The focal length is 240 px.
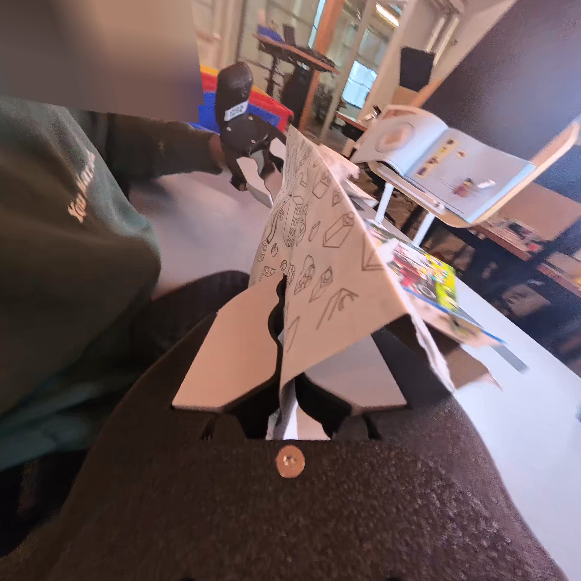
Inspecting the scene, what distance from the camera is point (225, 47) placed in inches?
163.68

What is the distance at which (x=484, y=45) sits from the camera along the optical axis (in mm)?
521

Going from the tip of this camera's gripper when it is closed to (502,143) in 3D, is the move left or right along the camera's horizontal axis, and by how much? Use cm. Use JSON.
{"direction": "right", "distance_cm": 40.2}

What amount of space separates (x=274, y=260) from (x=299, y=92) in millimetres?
4314

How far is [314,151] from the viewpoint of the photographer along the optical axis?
13.4 cm

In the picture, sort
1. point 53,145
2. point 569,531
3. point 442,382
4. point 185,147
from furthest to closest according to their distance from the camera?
point 185,147 → point 569,531 → point 53,145 → point 442,382

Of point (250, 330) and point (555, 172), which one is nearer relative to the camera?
point (250, 330)

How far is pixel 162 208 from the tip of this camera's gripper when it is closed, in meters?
0.422

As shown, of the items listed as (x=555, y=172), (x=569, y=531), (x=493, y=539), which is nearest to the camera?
(x=493, y=539)

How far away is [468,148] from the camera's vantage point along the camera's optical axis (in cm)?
49.5

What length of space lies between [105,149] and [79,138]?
8.74 inches

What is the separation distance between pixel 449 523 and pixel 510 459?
41.6cm

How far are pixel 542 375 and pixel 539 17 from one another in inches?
27.20

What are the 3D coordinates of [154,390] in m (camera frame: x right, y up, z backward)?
(-0.038, -0.028, -0.067)

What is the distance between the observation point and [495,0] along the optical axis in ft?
11.551

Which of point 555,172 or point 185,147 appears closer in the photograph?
point 185,147

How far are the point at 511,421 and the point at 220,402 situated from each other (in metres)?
0.490

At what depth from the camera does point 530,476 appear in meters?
0.309

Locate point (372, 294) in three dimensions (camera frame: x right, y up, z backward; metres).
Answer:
(0.021, -0.001, -0.064)

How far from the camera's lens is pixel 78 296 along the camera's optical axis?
0.210 metres

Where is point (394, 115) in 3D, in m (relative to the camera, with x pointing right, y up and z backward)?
(0.251, 0.422, -0.588)

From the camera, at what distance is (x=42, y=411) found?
207 millimetres

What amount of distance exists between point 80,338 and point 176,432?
0.223 meters

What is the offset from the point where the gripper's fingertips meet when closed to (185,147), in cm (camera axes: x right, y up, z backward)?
(-18.7, 24.8, -29.2)

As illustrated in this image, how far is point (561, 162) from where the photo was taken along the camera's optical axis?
125.0cm

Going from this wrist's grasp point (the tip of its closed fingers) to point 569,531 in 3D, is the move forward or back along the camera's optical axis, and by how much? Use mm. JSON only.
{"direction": "forward", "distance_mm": 132}
